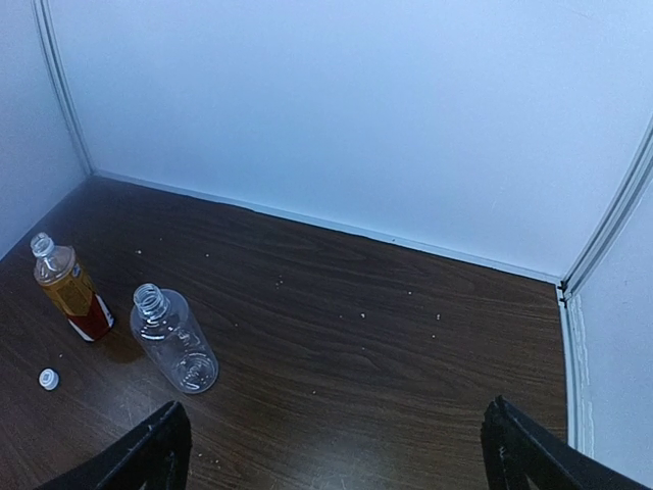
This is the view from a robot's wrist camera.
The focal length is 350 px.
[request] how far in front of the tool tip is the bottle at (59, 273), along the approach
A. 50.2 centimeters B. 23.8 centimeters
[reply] B
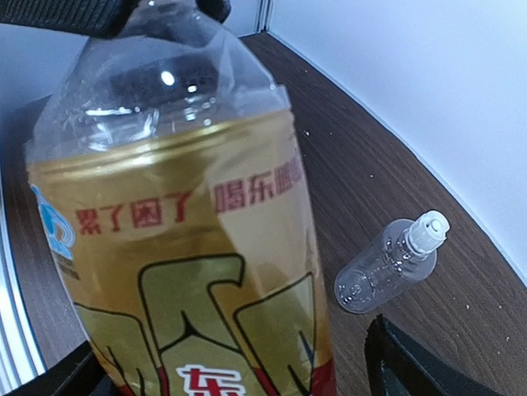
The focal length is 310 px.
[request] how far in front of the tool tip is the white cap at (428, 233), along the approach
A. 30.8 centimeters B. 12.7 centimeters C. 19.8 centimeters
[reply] B
